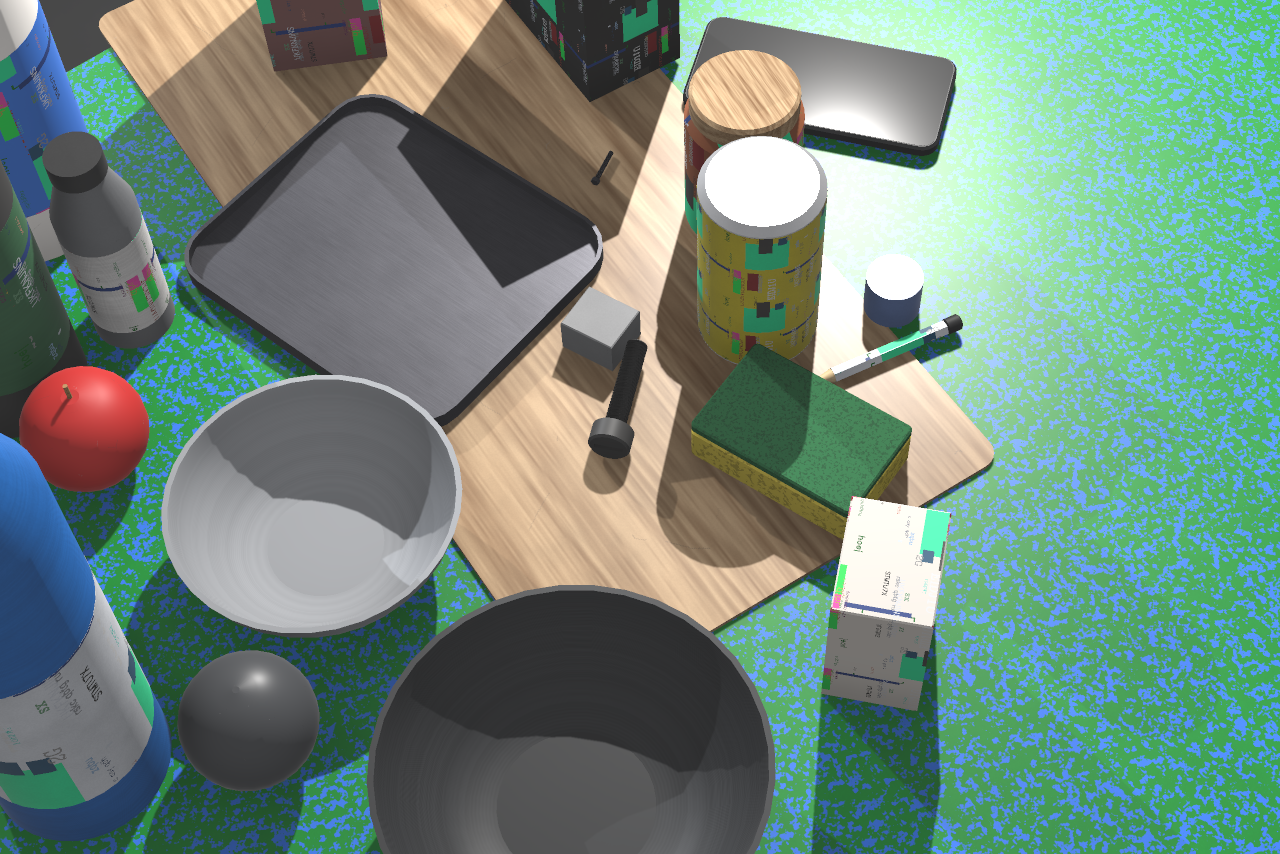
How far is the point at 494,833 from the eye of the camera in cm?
100.2

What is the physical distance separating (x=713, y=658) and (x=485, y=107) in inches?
16.13

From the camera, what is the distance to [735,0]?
4.263 feet

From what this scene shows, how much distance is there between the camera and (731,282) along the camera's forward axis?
1085mm

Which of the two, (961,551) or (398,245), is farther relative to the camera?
(398,245)

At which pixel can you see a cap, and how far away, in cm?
(893, 290), 114.2 cm

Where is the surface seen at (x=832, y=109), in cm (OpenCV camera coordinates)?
(11.3, -18.6, 123.5)

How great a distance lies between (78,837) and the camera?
101.0 centimetres

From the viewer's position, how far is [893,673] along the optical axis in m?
1.01

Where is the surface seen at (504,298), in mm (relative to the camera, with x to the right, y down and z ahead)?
(-75, -71, 1174)

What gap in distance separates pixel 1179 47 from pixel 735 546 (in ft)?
1.44

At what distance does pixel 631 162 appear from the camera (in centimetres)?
122.8

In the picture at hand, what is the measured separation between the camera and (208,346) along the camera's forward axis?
1.17 meters

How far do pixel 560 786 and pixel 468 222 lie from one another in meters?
0.35

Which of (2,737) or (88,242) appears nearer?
(2,737)

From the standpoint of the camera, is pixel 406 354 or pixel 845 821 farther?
pixel 406 354

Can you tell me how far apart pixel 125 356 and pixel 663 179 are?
1.050 feet

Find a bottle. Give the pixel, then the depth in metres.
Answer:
(106, 243), 1.092 metres

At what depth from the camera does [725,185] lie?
3.481ft
